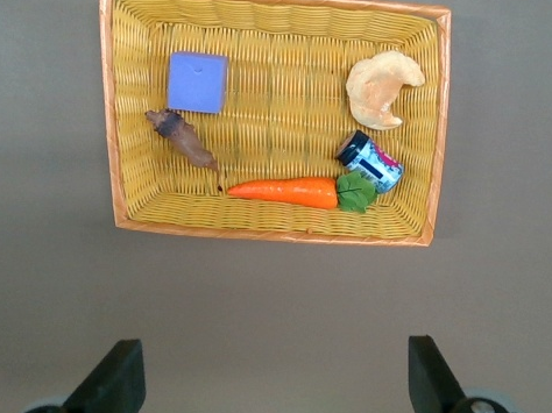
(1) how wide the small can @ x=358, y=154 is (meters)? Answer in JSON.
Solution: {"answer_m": 0.038}
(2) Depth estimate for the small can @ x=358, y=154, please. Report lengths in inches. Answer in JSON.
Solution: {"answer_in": 21.8}
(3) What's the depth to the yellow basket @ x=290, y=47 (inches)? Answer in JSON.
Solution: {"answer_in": 22.3}
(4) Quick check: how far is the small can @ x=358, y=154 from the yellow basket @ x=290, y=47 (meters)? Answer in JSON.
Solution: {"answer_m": 0.159}
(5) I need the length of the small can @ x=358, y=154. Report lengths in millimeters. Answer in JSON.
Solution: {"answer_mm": 82}
